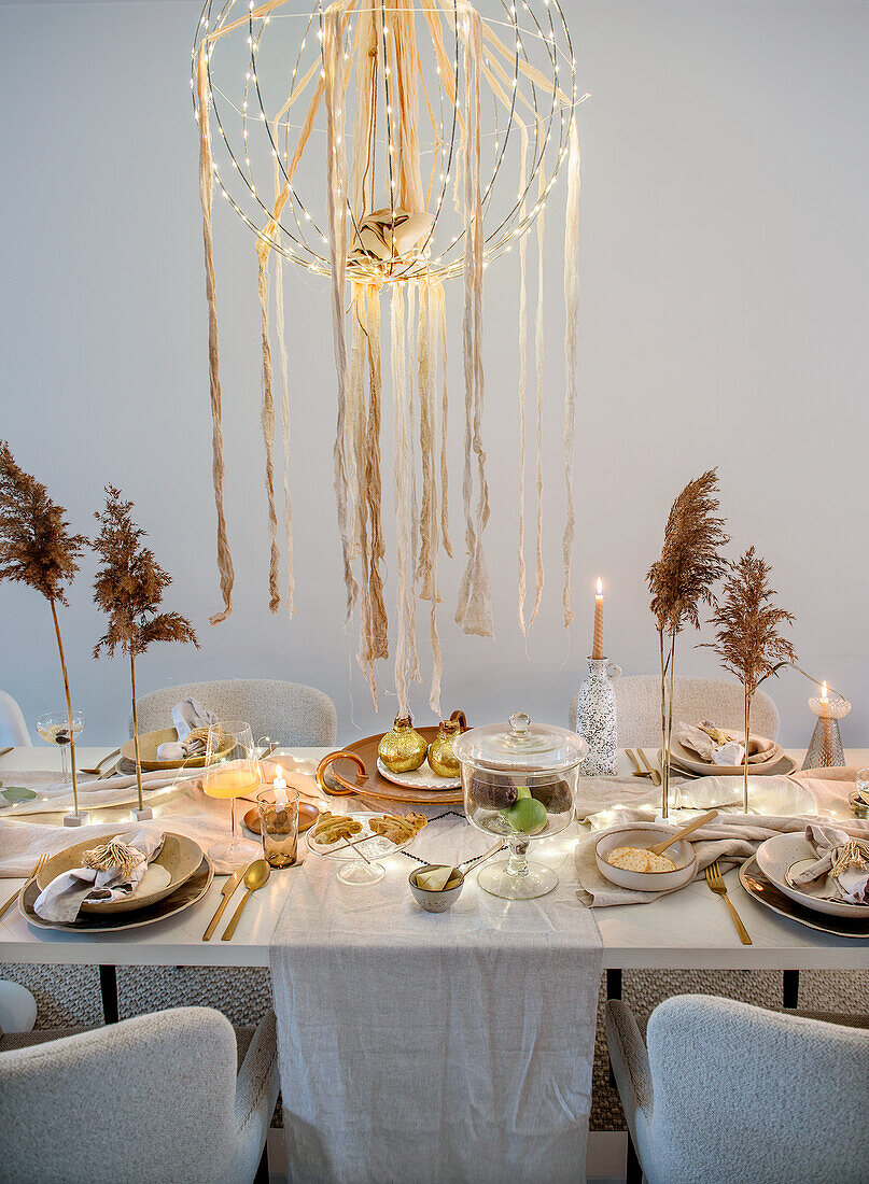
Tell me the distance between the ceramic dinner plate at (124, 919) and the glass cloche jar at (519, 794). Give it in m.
Straight line: 0.56 meters.
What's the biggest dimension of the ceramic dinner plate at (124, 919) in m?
Around 0.25 meters, longest side.
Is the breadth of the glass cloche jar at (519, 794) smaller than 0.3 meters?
Yes.
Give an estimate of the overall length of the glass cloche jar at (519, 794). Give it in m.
Roughly 0.27 meters at its longest.
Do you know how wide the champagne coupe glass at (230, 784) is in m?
It measures about 0.09 meters.
